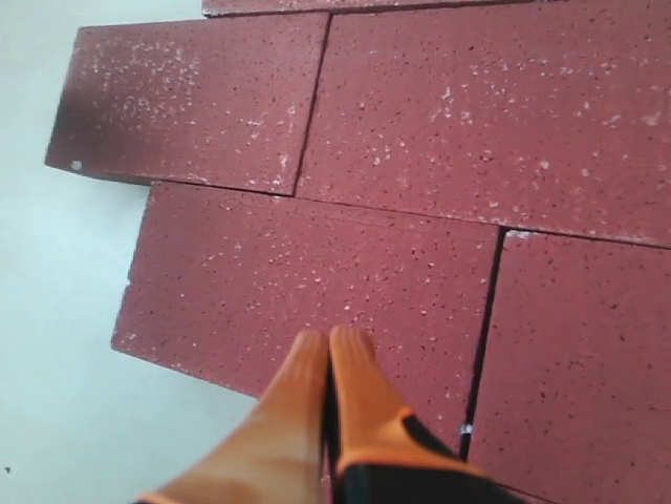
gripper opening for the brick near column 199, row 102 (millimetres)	118
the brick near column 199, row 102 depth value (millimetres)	366
